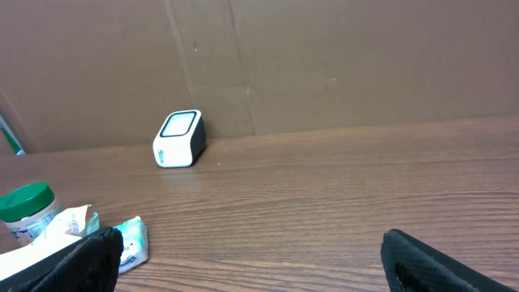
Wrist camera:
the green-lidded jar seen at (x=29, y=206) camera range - 37.2 cm
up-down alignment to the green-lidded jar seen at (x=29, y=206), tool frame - 16.3 cm down
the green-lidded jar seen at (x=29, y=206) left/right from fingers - 32.7 cm to the left
